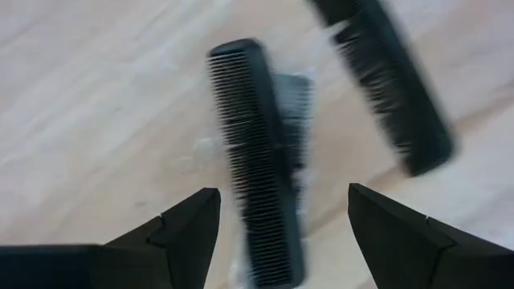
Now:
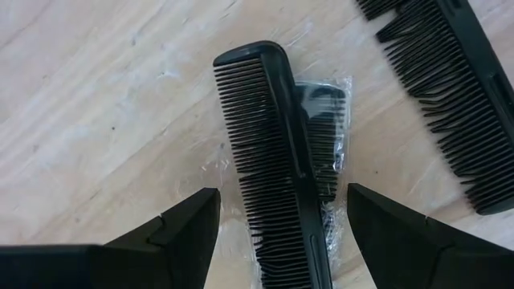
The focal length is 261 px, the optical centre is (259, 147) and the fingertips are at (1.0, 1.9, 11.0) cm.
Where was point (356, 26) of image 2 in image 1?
[318, 31]
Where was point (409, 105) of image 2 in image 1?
[357, 92]
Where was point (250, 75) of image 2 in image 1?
[237, 65]
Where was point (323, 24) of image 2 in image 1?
[294, 27]
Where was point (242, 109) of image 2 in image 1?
[230, 93]
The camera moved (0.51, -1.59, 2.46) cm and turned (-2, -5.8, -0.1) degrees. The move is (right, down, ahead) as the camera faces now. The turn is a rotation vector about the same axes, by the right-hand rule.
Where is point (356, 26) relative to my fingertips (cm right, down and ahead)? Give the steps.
Match in image 1: (318, 31)
Lens distortion: small
Without the rotation = (318, 31) rotated by (2, 5.8, 0.1) degrees = (348, 16)
Parallax in y = 16 - 26 = -10 px
Pixels from centre = 16 - 147 = -131 px
Depth = (focal length × move down - pixels from centre × move ahead) / parallax = (261 × (-1.59) - (-131) × 2.46) / (-10) = (-414.99 - (-322.26)) / (-10) = -92.73 / (-10) = 9.3 cm
Right of the camera = (x - centre x) × depth / focal length = (356 - 259) × 9.3 / 261 = 3.5 cm
Down from the camera = (y - centre y) × depth / focal length = (26 - 147) × 9.3 / 261 = -4.3 cm
Offset = (right, down, depth) - fingertips = (3.5, -4.3, 9.3) - (1.0, 1.9, 11.0) = (2.5, -6.2, -1.7) cm
Would the fingertips close on that exact spot? no
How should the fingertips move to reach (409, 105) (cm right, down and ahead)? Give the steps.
Match in image 1: (357, 92)
Lens distortion: small
Without the rotation = (357, 92) rotated by (2, 5.8, 0.1) degrees = (390, 80)
Parallax in y = 80 - 105 = -25 px
Pixels from centre = 80 - 147 = -67 px
Depth = (focal length × move down - pixels from centre × move ahead) / parallax = (261 × (-1.59) - (-67) × 2.46) / (-25) = (-414.99 - (-164.82)) / (-25) = -250.17 / (-25) = 10.0 cm
Right of the camera = (x - centre x) × depth / focal length = (409 - 259) × 10.0 / 261 = 5.7 cm
Down from the camera = (y - centre y) × depth / focal length = (105 - 147) × 10.0 / 261 = -1.6 cm
Offset = (right, down, depth) - fingertips = (5.7, -1.6, 10.0) - (1.0, 1.9, 11.0) = (4.7, -3.5, -1.0) cm
Would the fingertips close on that exact spot? no
